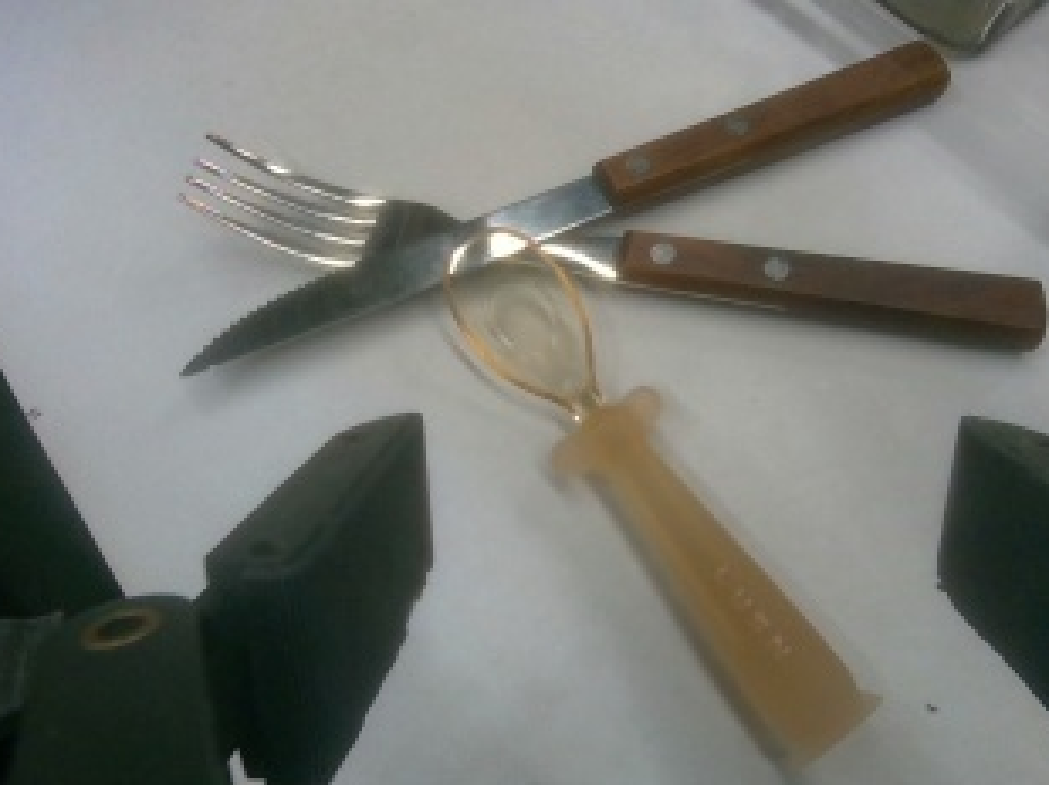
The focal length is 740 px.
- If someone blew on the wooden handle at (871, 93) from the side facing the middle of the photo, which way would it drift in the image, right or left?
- Right
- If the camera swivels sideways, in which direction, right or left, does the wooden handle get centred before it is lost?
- Right
